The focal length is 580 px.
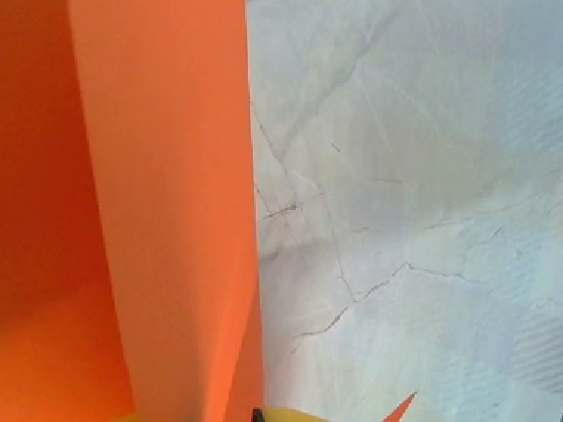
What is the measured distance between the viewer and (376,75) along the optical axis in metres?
0.181

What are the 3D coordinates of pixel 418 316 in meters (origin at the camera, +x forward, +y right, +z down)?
(0.254, 0.058, 0.045)

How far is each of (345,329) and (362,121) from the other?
0.073 meters

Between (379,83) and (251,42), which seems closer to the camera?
(251,42)

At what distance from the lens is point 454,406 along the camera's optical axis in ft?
1.063

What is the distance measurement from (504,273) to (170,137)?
0.265 meters

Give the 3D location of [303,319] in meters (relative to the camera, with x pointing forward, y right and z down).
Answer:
(0.184, 0.007, 0.034)

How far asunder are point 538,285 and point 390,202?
23.1cm

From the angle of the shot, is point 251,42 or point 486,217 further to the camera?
point 486,217

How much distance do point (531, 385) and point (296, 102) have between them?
1.275 feet

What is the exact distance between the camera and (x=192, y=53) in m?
0.117

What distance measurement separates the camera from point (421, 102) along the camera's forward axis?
0.209 m

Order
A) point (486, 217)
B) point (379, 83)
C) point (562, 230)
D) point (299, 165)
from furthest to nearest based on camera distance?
point (562, 230), point (486, 217), point (379, 83), point (299, 165)

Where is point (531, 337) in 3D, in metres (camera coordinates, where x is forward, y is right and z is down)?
(0.417, 0.170, 0.087)

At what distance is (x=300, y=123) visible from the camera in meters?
0.158

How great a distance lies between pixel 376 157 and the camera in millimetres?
193

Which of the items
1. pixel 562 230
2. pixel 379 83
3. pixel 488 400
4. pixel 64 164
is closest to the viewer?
pixel 64 164

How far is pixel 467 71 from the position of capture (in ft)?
0.759

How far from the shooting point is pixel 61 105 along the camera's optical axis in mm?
98

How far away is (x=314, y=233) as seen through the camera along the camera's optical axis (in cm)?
17.6

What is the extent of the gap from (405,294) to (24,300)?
0.553 ft

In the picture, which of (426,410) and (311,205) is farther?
(426,410)

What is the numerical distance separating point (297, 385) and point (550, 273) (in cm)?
28.2
